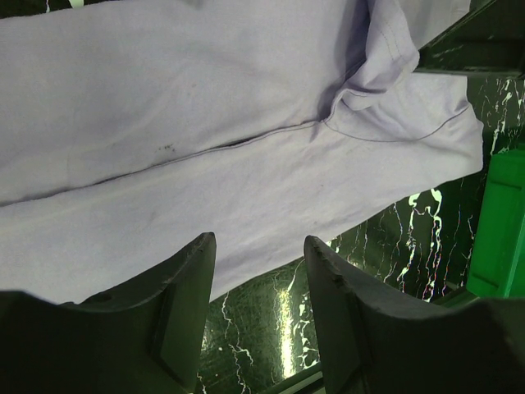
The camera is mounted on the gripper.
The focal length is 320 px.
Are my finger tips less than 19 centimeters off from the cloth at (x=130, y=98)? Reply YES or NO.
YES.
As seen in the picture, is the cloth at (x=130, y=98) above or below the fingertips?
Above.
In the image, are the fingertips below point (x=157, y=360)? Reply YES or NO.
NO.
